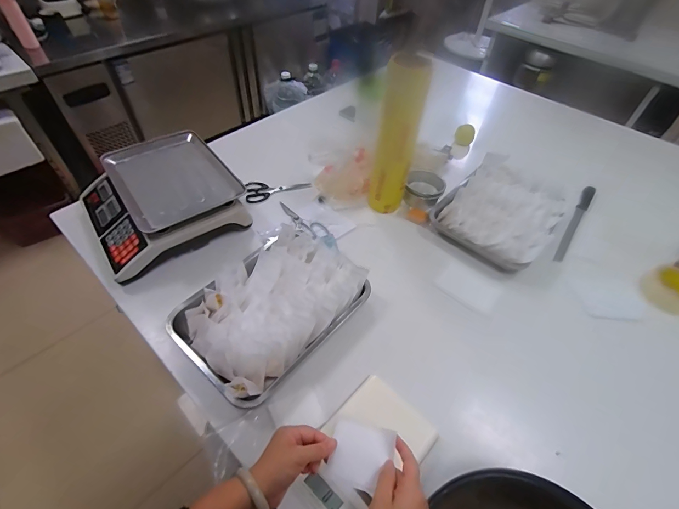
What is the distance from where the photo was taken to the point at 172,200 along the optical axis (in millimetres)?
783

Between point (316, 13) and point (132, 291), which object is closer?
point (132, 291)

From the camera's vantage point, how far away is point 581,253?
892 mm

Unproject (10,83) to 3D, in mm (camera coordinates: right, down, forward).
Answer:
(-1476, -766, 1550)

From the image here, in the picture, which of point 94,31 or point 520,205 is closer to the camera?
point 520,205

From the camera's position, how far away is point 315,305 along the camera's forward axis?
0.66 metres

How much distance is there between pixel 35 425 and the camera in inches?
59.48

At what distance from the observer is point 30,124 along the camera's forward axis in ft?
5.30

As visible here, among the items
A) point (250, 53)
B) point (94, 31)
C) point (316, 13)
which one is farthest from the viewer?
point (316, 13)

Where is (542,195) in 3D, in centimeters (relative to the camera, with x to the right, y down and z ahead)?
(55.0, -16.0, 93.7)

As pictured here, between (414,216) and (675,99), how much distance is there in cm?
171.4

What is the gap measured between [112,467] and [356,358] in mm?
1680

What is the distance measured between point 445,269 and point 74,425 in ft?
5.98

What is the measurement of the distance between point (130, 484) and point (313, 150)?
177.7 centimetres

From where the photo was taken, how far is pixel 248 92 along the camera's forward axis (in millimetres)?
2293

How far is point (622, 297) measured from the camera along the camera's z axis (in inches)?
31.05

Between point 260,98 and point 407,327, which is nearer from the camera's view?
point 407,327

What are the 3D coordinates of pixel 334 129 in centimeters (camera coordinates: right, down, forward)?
(-2.0, -47.7, 131.7)

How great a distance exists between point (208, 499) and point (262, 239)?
548 mm

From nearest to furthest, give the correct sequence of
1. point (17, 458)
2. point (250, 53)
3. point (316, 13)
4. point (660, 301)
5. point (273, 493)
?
point (273, 493) < point (660, 301) < point (17, 458) < point (250, 53) < point (316, 13)

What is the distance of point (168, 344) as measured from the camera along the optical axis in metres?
0.68

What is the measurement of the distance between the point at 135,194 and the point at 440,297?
2.371ft

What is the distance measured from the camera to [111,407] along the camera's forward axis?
1.66m
